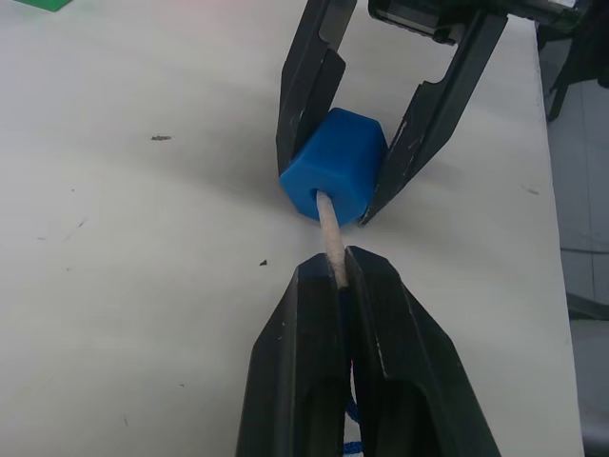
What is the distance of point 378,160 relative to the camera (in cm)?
12.4

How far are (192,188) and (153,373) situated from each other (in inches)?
2.48

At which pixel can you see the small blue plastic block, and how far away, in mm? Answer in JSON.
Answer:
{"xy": [334, 164], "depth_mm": 114}

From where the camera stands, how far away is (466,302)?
121 millimetres

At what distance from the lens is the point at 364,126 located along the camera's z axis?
0.410ft

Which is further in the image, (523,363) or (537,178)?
(537,178)

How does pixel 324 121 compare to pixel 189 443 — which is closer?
pixel 189 443

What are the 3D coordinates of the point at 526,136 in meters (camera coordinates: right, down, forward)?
(0.105, -0.043, 0.175)

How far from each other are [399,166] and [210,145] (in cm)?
7.3

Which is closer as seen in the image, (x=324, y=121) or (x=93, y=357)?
(x=93, y=357)

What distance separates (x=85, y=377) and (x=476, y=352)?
0.111 metres

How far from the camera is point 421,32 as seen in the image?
0.126 meters

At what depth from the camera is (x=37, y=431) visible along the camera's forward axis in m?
0.088

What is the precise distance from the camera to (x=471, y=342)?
114 mm

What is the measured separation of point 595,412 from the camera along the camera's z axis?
0.237 metres

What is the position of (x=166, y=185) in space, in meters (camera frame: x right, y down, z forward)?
(-0.049, -0.015, 0.132)

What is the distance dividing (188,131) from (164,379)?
0.092 meters

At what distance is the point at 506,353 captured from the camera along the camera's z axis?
0.373 feet
